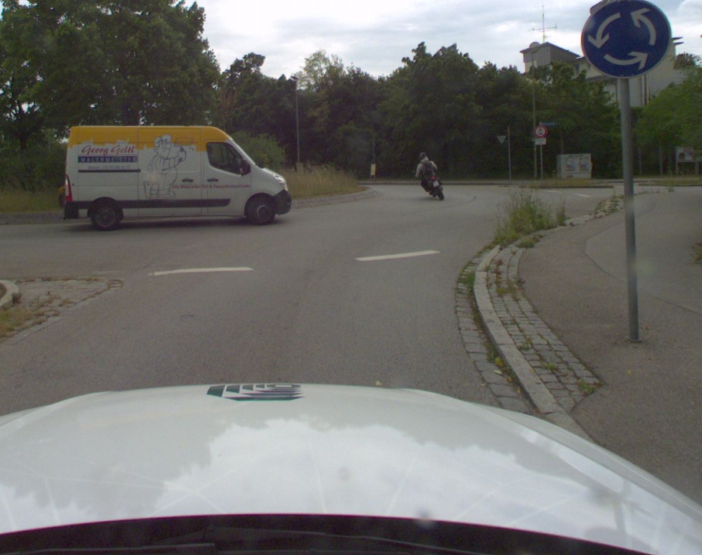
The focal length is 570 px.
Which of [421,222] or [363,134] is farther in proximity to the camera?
[363,134]

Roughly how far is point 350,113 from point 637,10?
42024 millimetres

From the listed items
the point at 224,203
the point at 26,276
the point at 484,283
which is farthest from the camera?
the point at 224,203

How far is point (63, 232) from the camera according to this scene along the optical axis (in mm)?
12276

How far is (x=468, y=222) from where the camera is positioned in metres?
13.9

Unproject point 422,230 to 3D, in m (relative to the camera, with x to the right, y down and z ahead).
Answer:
(1.39, -1.00, 12.44)

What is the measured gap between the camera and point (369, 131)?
44.0m

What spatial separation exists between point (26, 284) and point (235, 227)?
6316mm

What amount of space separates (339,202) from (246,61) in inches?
1777

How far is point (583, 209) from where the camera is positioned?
55.4 ft

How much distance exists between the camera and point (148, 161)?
41.1ft

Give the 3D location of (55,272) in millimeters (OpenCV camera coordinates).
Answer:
(-4373, -22, 7948)

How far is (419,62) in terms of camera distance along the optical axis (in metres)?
37.2

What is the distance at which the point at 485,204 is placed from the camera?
18.5 metres

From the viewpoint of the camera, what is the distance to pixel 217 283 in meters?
7.28

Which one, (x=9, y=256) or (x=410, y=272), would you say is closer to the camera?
(x=410, y=272)

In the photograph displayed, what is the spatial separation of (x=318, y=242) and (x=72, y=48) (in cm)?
1059

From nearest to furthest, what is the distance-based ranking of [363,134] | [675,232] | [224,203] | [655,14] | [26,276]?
[655,14] → [26,276] → [675,232] → [224,203] → [363,134]

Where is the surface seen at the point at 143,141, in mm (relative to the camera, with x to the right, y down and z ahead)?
(-4855, -3047, 12457)

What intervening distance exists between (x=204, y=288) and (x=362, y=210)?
10.2 meters

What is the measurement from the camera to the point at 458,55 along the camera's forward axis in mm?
37489

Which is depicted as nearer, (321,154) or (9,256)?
(9,256)

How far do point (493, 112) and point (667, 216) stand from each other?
28.2 m
